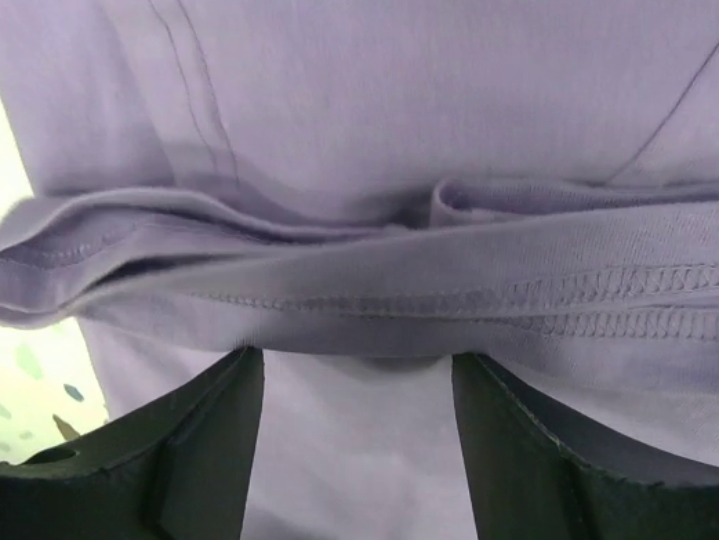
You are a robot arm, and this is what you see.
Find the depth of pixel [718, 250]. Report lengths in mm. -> 106 mm
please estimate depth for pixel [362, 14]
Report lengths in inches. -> 4.4 in
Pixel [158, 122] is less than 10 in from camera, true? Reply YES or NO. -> YES
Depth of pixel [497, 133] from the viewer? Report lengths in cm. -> 11.6 cm
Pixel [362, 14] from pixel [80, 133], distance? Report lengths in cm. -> 8.6 cm
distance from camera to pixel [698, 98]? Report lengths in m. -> 0.102 m
